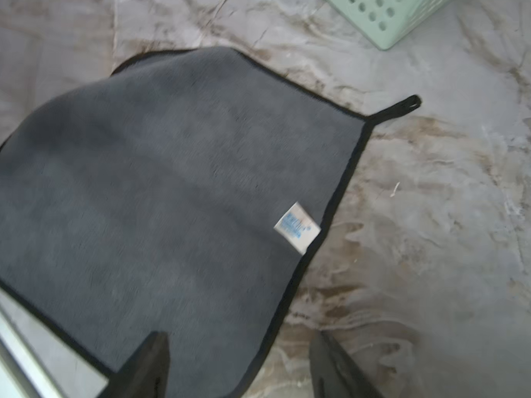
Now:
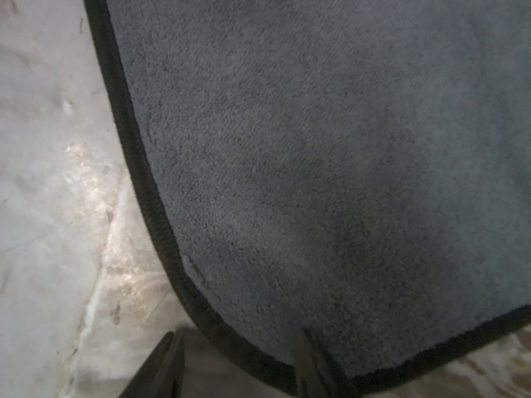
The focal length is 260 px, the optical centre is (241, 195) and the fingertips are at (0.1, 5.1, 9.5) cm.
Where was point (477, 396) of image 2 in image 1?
[310, 330]
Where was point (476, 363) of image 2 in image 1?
[303, 314]
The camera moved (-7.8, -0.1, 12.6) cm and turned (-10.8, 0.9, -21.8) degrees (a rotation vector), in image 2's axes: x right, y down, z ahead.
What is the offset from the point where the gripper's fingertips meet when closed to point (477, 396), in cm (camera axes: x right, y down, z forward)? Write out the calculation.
Same point in image 1: (310, 330)
Lens distortion: small
With the camera's turn undone = (310, 330) rotated by (10.8, -0.9, 21.8) degrees = (259, 287)
Parallax in x = 259 − 477 = -218 px
Pixels from centre = 259 − 241 = 18 px
Depth = (focal length × move right − pixels from centre × move ahead) ÷ parallax = (260 × (-7.8) − 18 × 12.6) ÷ (-218) = (-2028 − 226.8) ÷ (-218) = -2254.8 ÷ (-218) = 10.3 cm
Right of the camera ≈ 9.4 cm
Down from the camera ≈ 7.4 cm
Offset = (right, down, depth) − fingertips = (9.4, 7.4, 10.3) − (0.1, 5.1, 9.5) = (9.3, 2.3, 0.8) cm
Would the fingertips close on that exact spot? no
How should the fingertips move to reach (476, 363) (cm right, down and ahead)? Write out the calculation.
Same point in image 1: (303, 314)
Lens distortion: small
With the camera's turn undone = (303, 314) rotated by (10.8, -0.9, 21.8) degrees = (258, 272)
Parallax in x = 258 − 476 = -218 px
Pixels from centre = 258 − 241 = 17 px
Depth = (focal length × move right − pixels from centre × move ahead) ÷ parallax = (260 × (-7.8) − 17 × 12.6) ÷ (-218) = (-2028 − 214.2) ÷ (-218) = -2242.2 ÷ (-218) = 10.3 cm
Right of the camera ≈ 9.4 cm
Down from the camera ≈ 6.2 cm
Offset = (right, down, depth) − fingertips = (9.4, 6.2, 10.3) − (0.1, 5.1, 9.5) = (9.3, 1.1, 0.8) cm
Would the fingertips close on that exact spot? no
